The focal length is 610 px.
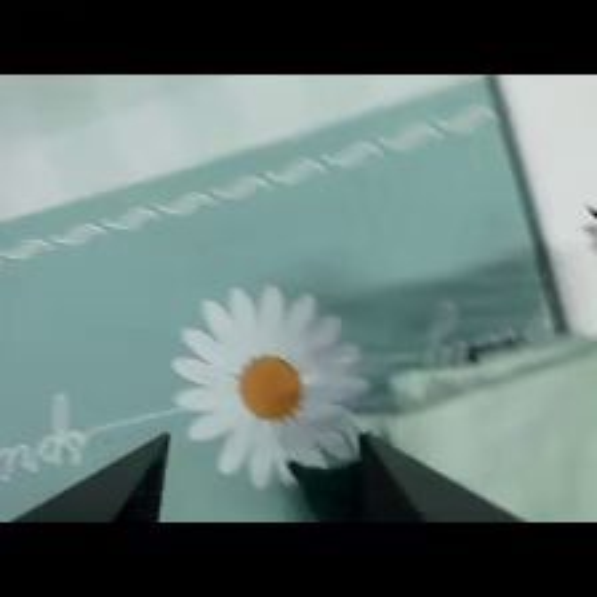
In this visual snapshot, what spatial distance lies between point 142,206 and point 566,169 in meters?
0.253

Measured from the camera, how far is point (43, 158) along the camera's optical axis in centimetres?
37.5

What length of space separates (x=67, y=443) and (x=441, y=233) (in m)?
0.269

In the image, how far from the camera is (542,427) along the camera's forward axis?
369mm

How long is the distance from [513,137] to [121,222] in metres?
0.240

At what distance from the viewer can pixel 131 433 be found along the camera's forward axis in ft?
1.283

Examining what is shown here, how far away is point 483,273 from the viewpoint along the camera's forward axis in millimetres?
370

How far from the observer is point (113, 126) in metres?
0.372

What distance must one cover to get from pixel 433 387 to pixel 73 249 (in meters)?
0.238

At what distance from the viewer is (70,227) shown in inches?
14.97

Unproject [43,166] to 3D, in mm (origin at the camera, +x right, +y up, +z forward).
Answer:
(-132, 102, 376)

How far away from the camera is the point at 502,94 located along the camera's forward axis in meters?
0.357

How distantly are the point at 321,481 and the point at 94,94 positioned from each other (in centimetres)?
27.5

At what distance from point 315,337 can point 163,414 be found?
0.108m

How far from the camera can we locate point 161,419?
0.390 m

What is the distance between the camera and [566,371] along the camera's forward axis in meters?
0.366

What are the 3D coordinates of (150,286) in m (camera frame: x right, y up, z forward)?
(-0.068, 0.029, 0.383)

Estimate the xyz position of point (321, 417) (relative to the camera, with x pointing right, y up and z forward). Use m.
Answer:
(0.039, -0.053, 0.384)
